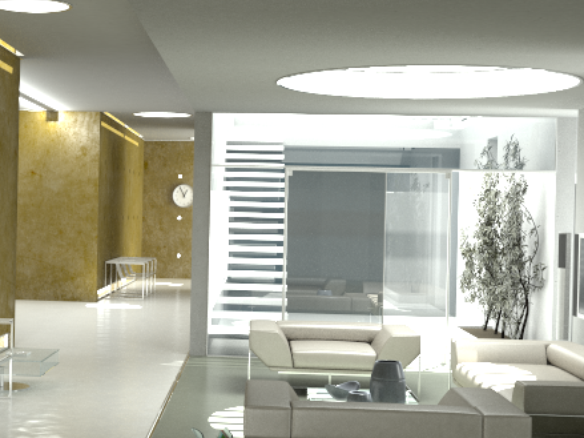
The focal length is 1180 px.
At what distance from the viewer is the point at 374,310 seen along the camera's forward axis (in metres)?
13.1

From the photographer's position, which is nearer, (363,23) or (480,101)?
(363,23)

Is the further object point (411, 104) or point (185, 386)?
point (411, 104)

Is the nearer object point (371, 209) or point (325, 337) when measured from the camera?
point (325, 337)

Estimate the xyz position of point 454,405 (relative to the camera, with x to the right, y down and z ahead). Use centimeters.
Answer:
(91, 106, 688)

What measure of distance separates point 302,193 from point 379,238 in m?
0.97

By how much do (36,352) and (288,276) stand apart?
3.53 m

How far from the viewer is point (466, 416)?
6.24 m

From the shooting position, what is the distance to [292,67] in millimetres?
9036

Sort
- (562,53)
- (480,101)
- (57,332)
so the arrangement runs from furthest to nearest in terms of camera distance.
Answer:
(57,332), (480,101), (562,53)

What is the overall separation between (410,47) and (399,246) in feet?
17.6

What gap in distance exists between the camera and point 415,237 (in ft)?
42.9

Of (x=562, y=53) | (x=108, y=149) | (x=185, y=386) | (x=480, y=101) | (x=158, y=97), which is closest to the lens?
(x=562, y=53)

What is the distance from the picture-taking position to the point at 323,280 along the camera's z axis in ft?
42.8

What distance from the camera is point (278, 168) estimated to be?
13.1 m

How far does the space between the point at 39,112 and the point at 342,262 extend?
8.88 meters

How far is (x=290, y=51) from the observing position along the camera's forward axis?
815 cm

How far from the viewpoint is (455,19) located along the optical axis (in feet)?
22.4

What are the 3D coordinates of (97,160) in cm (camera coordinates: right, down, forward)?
(-334, -101, 2012)

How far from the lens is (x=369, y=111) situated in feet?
41.8

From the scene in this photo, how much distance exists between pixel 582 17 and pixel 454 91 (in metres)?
4.41

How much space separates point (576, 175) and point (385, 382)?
14.6 ft

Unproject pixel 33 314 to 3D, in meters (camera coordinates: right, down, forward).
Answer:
(-3.85, 1.44, 17.33)
